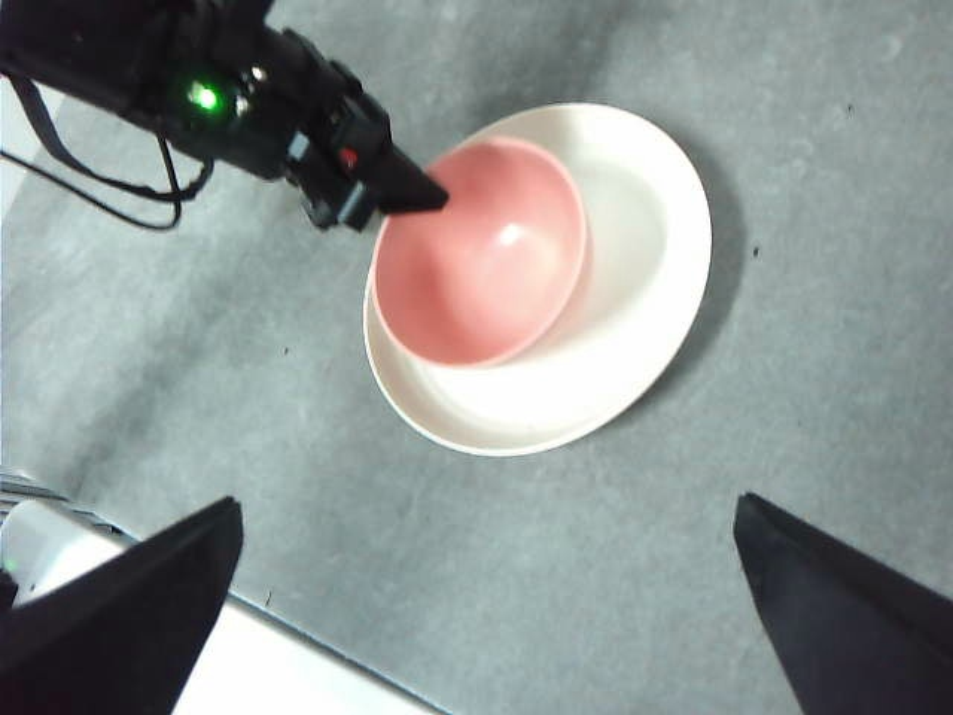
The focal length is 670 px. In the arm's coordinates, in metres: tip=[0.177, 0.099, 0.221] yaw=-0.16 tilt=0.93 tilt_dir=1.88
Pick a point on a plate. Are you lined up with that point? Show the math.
Plate: at (626, 285)
Going straight down, the gripper lands at: (735, 602)
Offset right in the image ≈ -0.030 m
Offset up in the image ≈ 0.154 m
Image right, in the arm's axes = (cos(yaw), sin(yaw)) = (cos(-0.16), sin(-0.16)) = (0.987, -0.159)
Image up, in the arm's axes = (-sin(yaw), cos(yaw)) = (0.159, 0.987)
Move = offset right * image right + offset up * image up = -0.030 * (0.987, -0.159) + 0.154 * (0.159, 0.987) = (-0.005, 0.157) m
Goal = tip + move = (0.177, 0.099) + (-0.005, 0.157) = (0.172, 0.256) m
Length of the move = sqrt((-0.005)^2 + 0.157^2) = 0.157 m
Lined up (within 0.02 m)? 0.157 >= 0.02, so no
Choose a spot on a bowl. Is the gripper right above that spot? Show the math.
Bowl: at (478, 253)
Going straight down, the gripper lands at: (735, 602)
Offset right in the image ≈ -0.111 m
Offset up in the image ≈ 0.193 m
Image right, in the arm's axes = (cos(yaw), sin(yaw)) = (cos(-0.16), sin(-0.16)) = (0.987, -0.159)
Image up, in the arm's axes = (-sin(yaw), cos(yaw)) = (0.159, 0.987)
Move = offset right * image right + offset up * image up = -0.111 * (0.987, -0.159) + 0.193 * (0.159, 0.987) = (-0.079, 0.208) m
Goal = tip + move = (0.177, 0.099) + (-0.079, 0.208) = (0.098, 0.307) m
Length of the move = sqrt((-0.079)^2 + 0.208^2) = 0.222 m
Lined up (within 0.02 m)? 0.222 >= 0.02, so no
